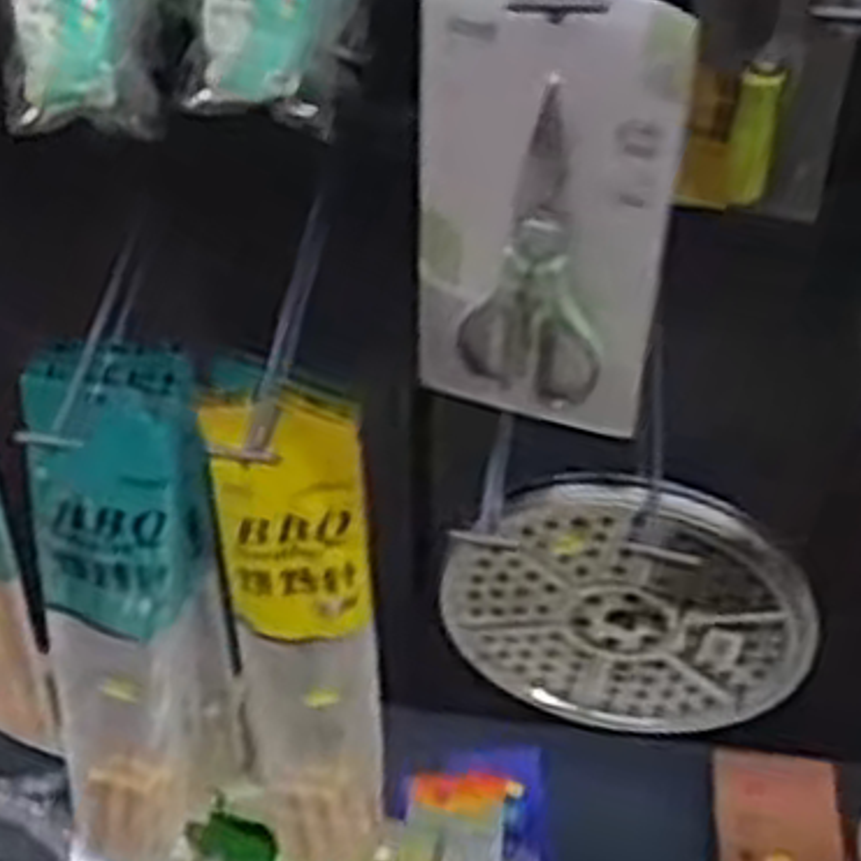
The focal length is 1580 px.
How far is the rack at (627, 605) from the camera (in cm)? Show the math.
Edge pixels: (438, 609), (819, 612)
Actual size ≈ 23.4 cm
Size in pixels = sqrt((819 - 438)^2 + (612 - 609)^2) = 381 px
Depth = focal length * actual size / size in pixels = 1580 * 23.4 / 381 = 97.0 cm
